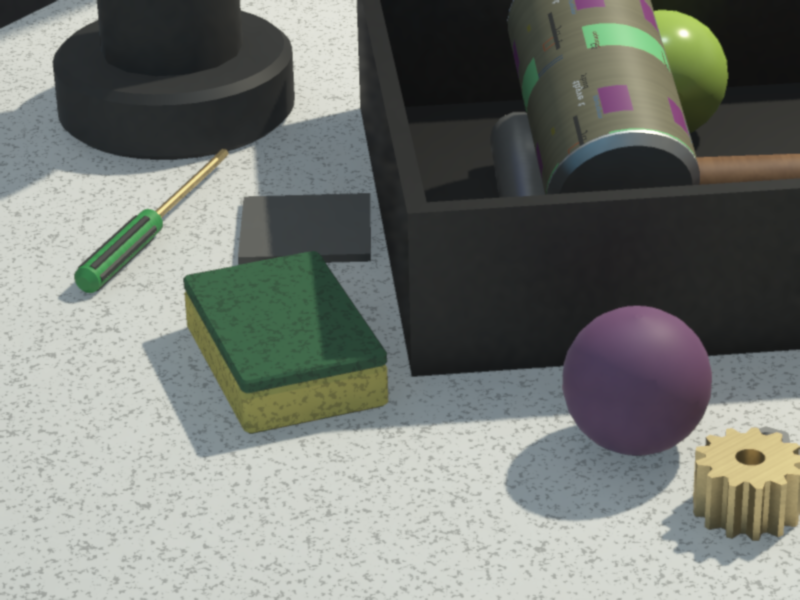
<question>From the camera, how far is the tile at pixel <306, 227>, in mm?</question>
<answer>1034 millimeters.</answer>
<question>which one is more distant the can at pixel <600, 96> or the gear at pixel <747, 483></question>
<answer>The can.</answer>
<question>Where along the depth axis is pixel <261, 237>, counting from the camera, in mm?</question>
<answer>1027 millimeters.</answer>
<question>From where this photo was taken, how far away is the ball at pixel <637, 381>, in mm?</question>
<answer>840 millimeters.</answer>
